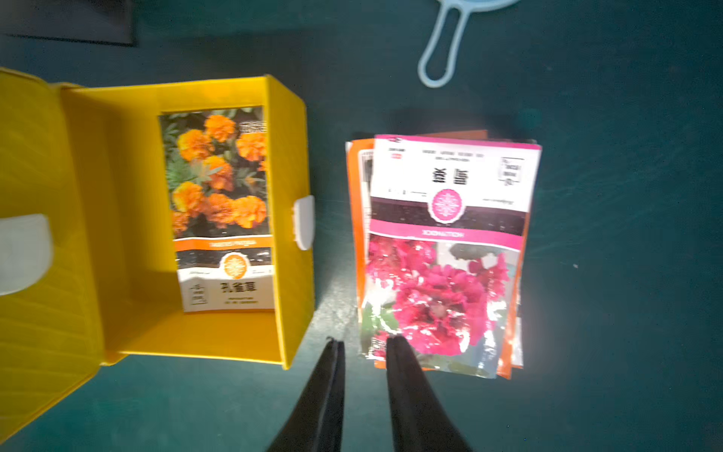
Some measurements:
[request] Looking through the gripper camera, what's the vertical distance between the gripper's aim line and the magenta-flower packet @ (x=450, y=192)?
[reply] 2.4 centimeters up
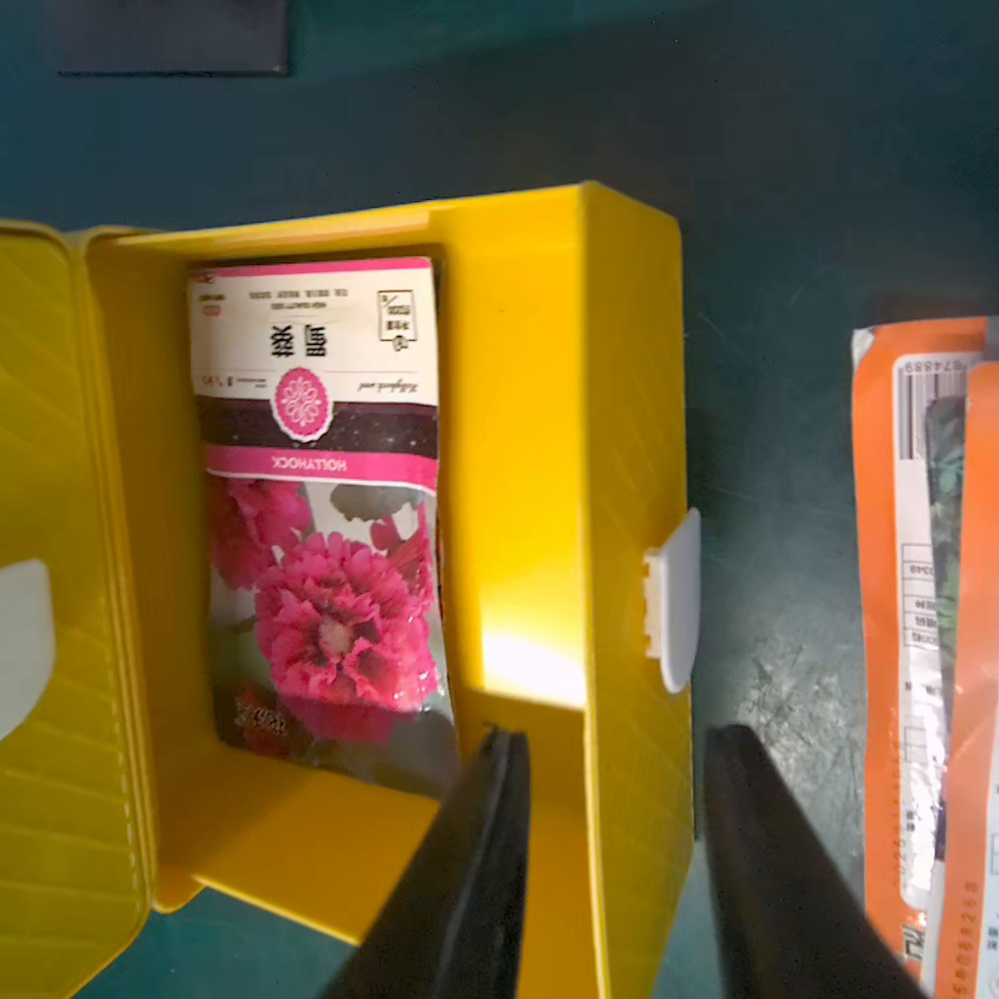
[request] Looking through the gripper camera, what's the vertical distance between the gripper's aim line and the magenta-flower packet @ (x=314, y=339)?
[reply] 1.1 centimeters up
